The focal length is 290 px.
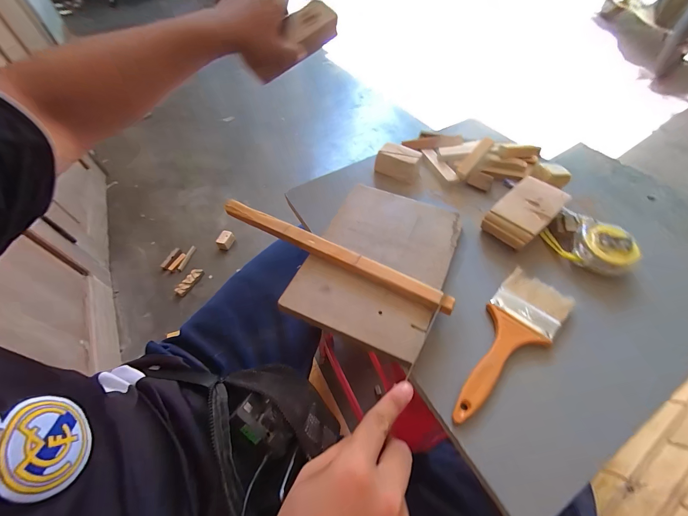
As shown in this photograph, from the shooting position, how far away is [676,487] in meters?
0.423

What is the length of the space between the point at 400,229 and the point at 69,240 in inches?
40.05

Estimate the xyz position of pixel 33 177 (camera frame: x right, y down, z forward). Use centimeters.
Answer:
(-29.1, -7.5, 27.4)

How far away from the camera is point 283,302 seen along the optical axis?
0.325 m

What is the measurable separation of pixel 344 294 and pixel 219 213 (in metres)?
0.948

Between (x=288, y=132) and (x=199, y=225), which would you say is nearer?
(x=199, y=225)

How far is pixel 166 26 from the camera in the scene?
0.346 m

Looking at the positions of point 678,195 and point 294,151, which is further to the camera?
point 294,151

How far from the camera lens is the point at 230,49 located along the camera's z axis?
0.393 metres

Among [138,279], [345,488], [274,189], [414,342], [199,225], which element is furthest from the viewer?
[274,189]

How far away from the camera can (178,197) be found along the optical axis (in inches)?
51.52

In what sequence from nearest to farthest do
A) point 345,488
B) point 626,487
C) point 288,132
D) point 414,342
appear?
point 345,488 < point 414,342 < point 626,487 < point 288,132

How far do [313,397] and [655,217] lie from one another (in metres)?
1.361

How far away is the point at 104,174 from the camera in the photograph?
134.6cm

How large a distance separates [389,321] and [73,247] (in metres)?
1.040

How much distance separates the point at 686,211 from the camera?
1.047 m

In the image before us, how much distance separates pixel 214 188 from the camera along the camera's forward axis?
1.236 metres

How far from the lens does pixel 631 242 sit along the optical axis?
0.335 meters

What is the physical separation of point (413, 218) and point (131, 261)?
111.1cm

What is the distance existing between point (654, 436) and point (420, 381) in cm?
54.9

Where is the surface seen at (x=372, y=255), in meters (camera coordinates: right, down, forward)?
(0.036, -0.003, 0.358)

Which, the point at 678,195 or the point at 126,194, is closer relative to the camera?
the point at 678,195

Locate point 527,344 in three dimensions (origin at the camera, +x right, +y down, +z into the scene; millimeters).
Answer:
(189, 90, 299)
